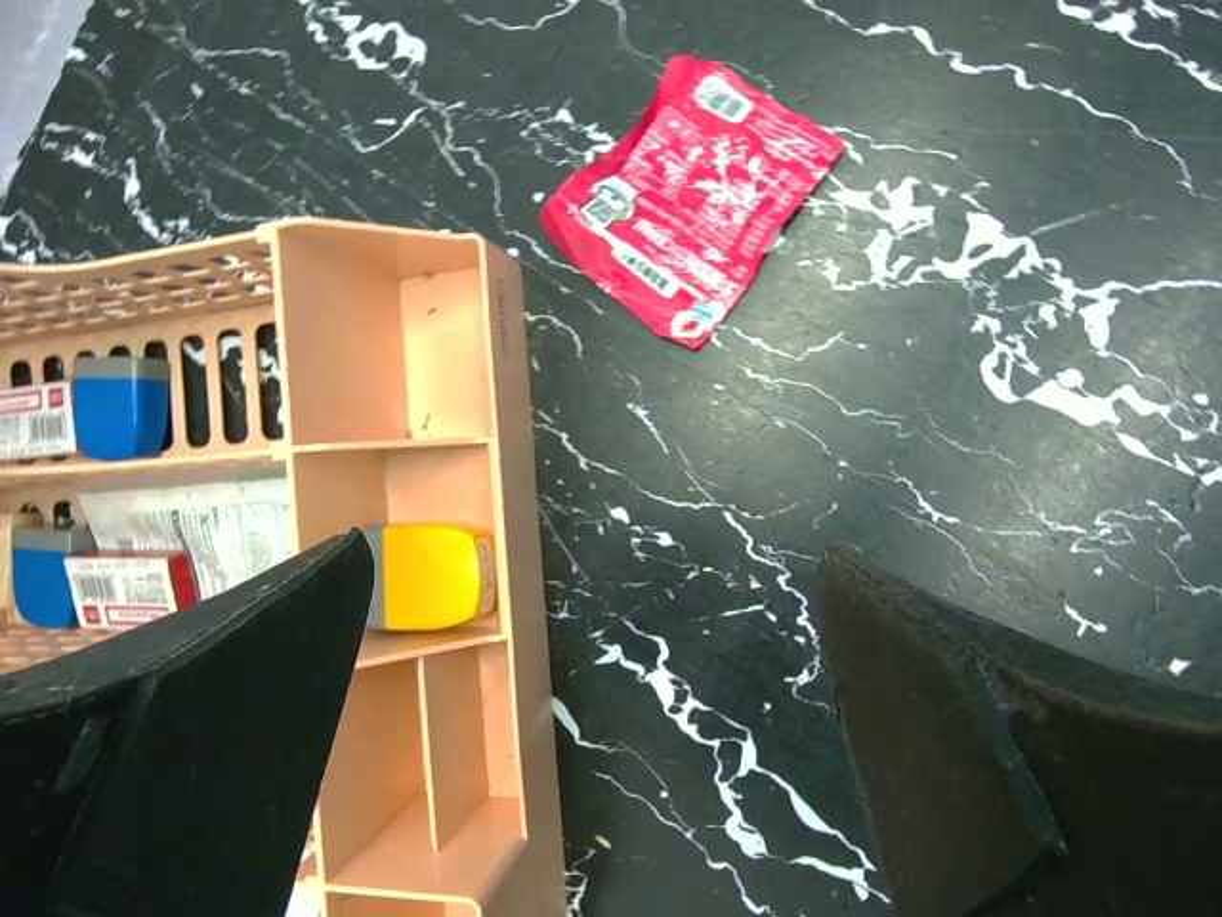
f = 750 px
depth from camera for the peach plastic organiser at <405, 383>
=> 35.1 centimeters.
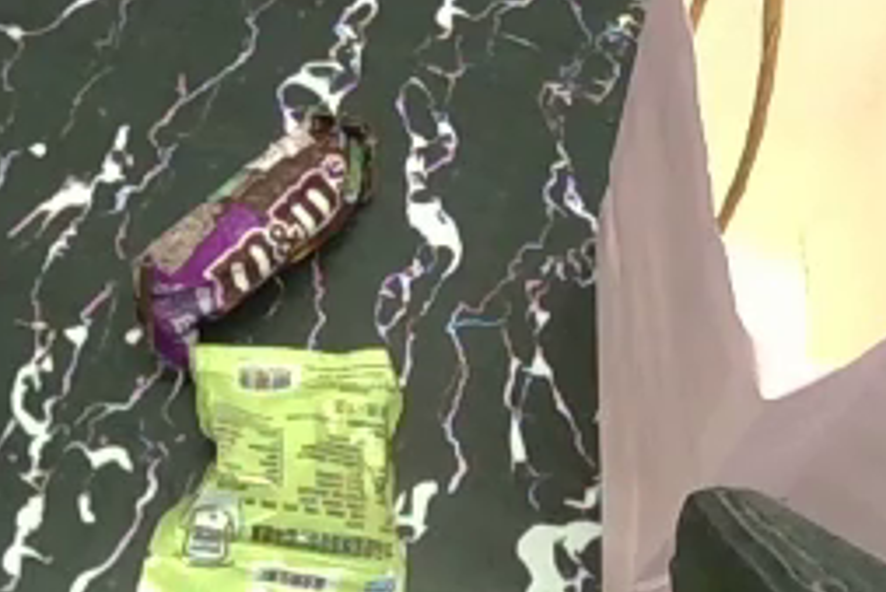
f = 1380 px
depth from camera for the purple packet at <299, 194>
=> 49.5 centimeters.
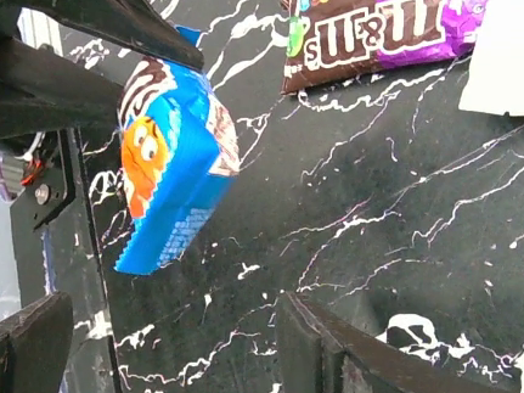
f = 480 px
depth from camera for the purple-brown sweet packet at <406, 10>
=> 21.6 centimeters.
